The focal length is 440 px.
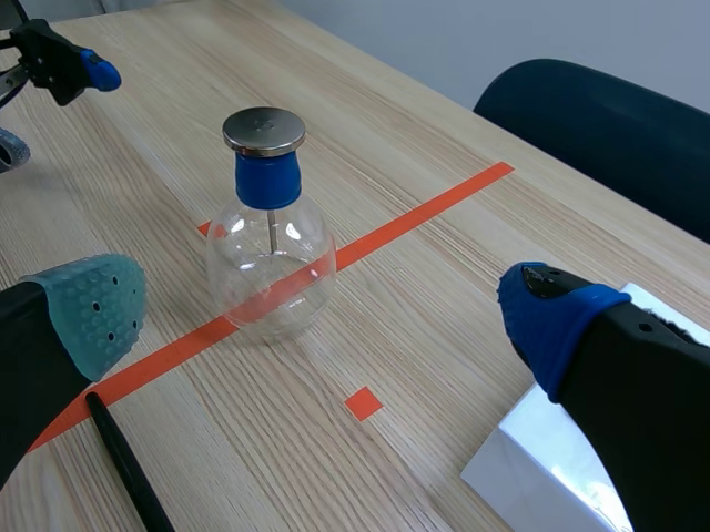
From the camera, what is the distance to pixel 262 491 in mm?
259

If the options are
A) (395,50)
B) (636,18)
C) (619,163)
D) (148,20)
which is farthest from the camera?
(395,50)

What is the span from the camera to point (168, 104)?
21.34 inches

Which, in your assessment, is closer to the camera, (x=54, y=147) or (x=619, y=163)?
(x=54, y=147)

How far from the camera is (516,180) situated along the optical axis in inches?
19.40

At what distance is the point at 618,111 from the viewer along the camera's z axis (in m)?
0.498

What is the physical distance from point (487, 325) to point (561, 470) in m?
0.160

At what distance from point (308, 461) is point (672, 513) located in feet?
0.781

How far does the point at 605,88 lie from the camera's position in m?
0.512

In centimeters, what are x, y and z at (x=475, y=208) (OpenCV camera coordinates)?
(11.8, -5.7, 45.2)

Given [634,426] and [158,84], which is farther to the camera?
[158,84]

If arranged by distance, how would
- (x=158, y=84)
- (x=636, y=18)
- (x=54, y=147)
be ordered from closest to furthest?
(x=54, y=147)
(x=158, y=84)
(x=636, y=18)

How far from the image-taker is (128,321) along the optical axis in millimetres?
103

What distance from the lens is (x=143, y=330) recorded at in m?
0.326

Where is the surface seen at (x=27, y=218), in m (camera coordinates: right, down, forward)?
(-0.307, -0.041, 0.393)

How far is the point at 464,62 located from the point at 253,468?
2.748ft

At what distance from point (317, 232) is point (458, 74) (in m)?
0.726

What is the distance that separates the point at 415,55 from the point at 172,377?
2.810 ft

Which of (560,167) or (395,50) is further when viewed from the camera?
(395,50)

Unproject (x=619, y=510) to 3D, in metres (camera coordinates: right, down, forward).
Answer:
(0.115, 0.111, 0.192)

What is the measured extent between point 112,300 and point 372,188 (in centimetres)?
38.1

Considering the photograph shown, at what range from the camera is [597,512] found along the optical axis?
0.625ft

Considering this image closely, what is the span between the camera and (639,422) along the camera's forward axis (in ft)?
0.240
